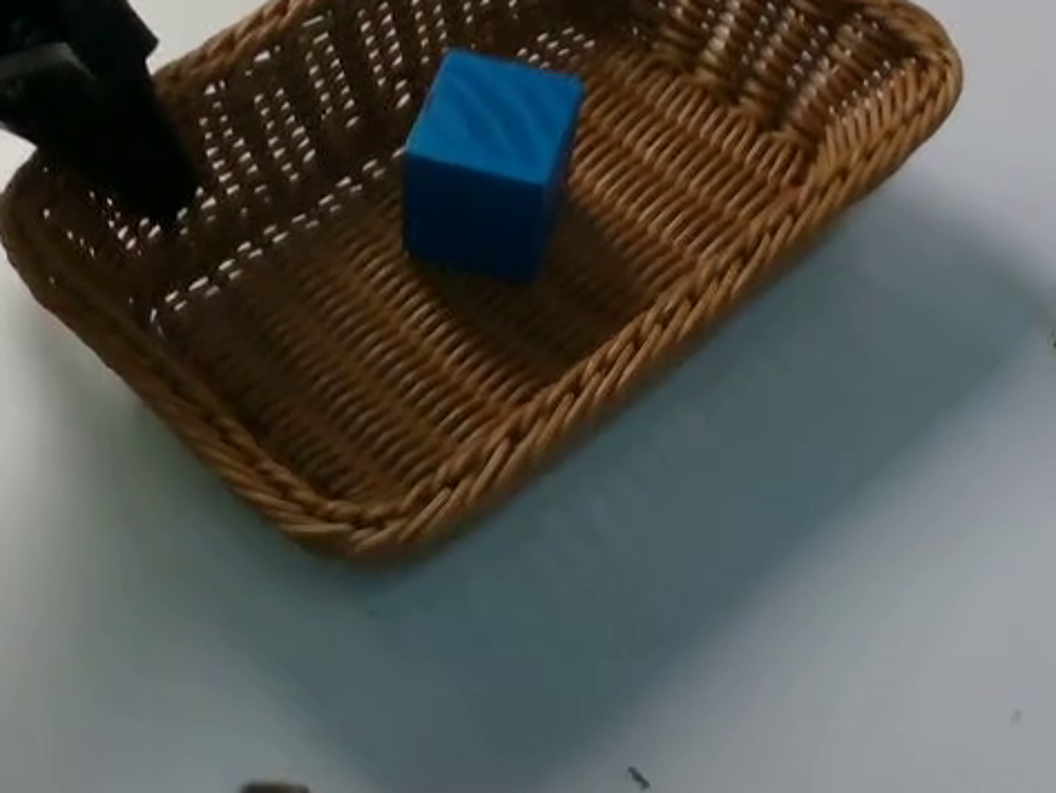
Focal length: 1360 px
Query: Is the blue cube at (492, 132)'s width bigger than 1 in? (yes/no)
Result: Yes.
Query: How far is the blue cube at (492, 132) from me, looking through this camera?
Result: Depth: 461 mm.
